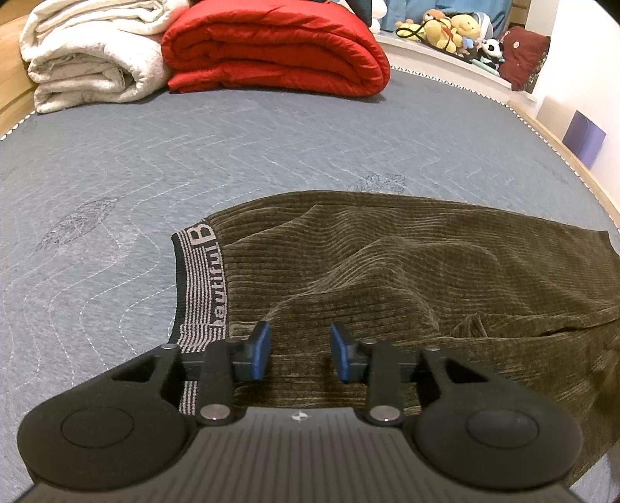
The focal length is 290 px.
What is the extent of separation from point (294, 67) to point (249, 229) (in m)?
0.564

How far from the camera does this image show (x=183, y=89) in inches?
24.68

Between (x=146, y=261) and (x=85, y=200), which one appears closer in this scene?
(x=146, y=261)

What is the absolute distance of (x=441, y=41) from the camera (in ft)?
3.278

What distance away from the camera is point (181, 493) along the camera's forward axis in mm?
34

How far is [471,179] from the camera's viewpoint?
1.577 feet

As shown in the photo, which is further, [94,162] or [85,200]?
[94,162]

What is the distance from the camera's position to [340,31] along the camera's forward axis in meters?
0.507

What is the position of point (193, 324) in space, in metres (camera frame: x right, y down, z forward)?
(-0.084, 0.050, 0.210)

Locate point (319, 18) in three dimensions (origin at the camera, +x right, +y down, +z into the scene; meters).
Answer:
(0.041, -0.546, 0.485)

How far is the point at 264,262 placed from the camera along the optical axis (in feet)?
0.841

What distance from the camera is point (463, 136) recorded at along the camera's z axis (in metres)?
0.623

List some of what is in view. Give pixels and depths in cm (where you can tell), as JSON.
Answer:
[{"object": "grey quilted mattress", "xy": [194, 155], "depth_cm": 43.0}, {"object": "folded red quilt", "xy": [279, 50], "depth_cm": 56.4}, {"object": "white blanket", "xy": [89, 58]}]

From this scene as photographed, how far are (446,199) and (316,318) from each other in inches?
13.62

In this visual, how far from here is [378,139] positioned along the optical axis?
0.528m

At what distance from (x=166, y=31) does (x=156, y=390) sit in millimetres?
843

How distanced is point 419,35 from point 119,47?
135.5 centimetres

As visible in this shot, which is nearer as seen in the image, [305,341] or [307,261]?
[305,341]
